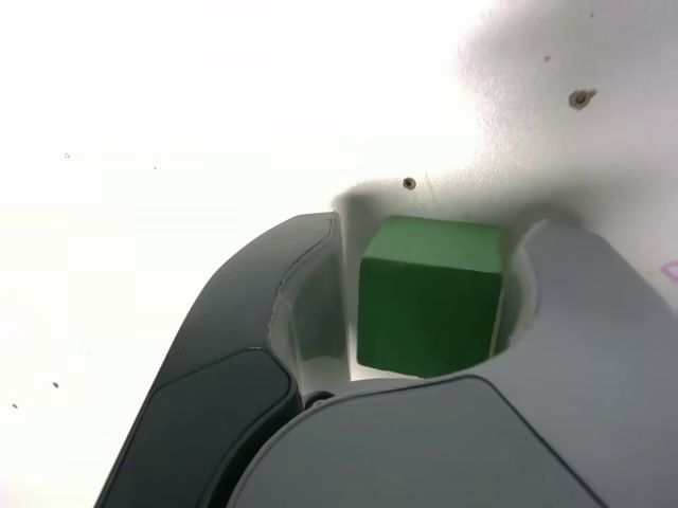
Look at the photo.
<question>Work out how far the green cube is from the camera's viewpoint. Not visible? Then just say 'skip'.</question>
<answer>114 millimeters</answer>
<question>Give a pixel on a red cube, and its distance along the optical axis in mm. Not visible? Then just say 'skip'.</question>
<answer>skip</answer>
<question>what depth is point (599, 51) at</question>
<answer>116 millimeters</answer>
